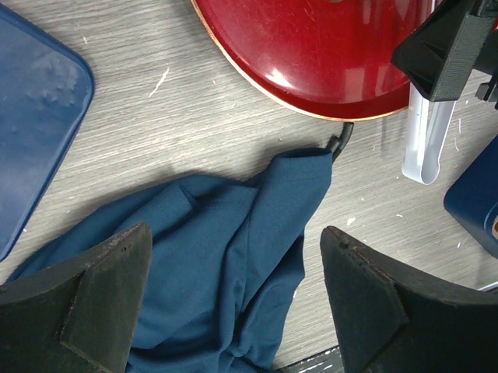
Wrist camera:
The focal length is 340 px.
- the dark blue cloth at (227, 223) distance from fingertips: 13.4 cm
